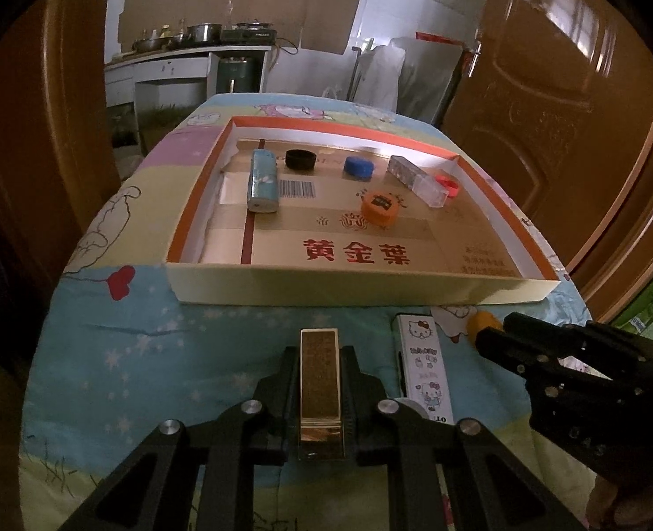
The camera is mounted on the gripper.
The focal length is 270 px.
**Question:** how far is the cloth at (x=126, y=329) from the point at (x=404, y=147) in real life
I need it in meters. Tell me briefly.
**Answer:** They're about 0.341 metres apart.

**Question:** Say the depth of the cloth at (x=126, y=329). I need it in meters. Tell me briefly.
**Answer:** The cloth at (x=126, y=329) sits about 0.112 metres away.

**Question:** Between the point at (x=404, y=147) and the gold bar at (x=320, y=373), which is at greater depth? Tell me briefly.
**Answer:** The point at (x=404, y=147) is the more distant one.

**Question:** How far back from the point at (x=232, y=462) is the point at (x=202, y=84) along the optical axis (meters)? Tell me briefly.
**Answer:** It's 1.308 metres deeper.

